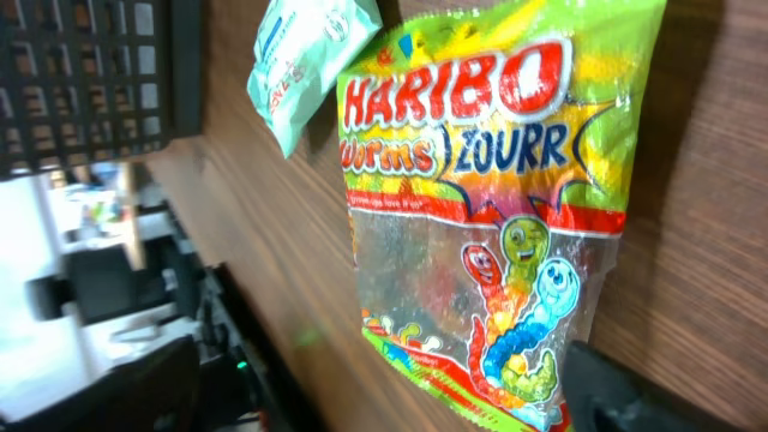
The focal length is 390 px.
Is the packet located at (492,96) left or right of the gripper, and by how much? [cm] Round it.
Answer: Right: 4 cm.
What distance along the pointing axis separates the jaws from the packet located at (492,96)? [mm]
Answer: Roughly 57 mm.
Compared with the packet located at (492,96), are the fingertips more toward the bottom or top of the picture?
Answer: Bottom.
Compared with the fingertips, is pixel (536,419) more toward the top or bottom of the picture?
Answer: Bottom.
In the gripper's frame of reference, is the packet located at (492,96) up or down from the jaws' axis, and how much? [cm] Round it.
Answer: Up: 5 cm.
